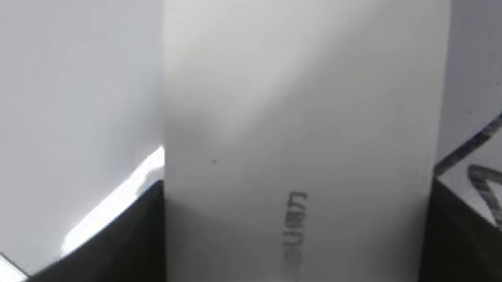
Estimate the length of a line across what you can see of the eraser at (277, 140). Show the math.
Real size ≈ 5.8 cm
Opposite edges: (165, 140), (437, 140)
Size in pixels = 437 − 165 = 272 px
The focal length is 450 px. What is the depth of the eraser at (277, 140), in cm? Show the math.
Distance from the camera = focal length × real size / size in pixels = 450 × 5.8 / 272 = 9.6 cm
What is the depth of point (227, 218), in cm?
9.8
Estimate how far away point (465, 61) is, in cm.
13.7
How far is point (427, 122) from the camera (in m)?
0.096
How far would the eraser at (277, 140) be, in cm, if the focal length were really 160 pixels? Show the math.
Distance from the camera = focal length × real size / size in pixels = 160 × 5.8 / 272 = 3.4 cm
